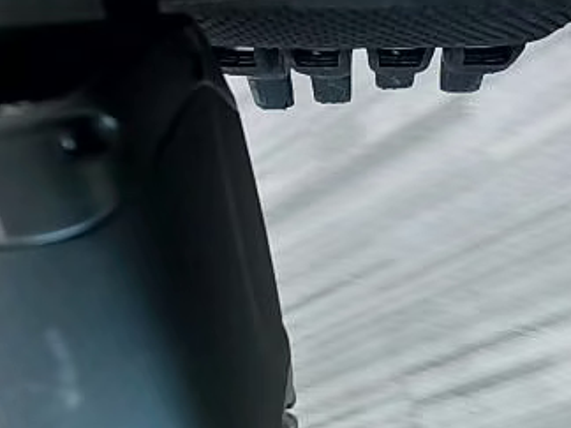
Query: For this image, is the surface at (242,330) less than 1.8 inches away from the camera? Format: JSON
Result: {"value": false}
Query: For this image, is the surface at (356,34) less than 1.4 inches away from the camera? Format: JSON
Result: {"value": false}
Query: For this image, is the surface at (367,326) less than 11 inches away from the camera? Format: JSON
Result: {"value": false}
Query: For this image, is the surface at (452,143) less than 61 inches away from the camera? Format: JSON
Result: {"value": true}
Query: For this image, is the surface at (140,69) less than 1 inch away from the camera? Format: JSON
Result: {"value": false}
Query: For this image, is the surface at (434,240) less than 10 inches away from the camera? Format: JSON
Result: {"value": false}
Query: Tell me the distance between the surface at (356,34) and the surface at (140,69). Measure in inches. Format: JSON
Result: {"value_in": 1.5}
